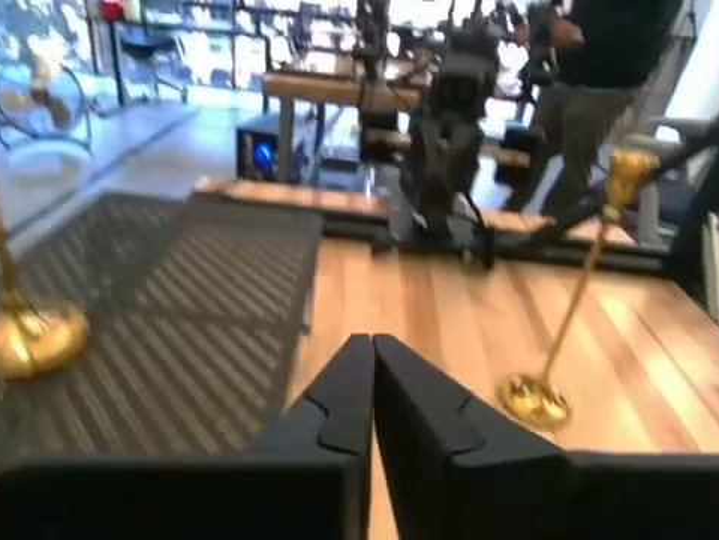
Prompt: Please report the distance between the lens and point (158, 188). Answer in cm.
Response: 296.4 cm.

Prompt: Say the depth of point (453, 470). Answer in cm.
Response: 5.8 cm.

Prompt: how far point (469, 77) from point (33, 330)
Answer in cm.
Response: 44.9 cm.

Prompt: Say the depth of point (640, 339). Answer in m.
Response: 0.596 m.

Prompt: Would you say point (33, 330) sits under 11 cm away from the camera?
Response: No.

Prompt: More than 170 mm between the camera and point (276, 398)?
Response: Yes.

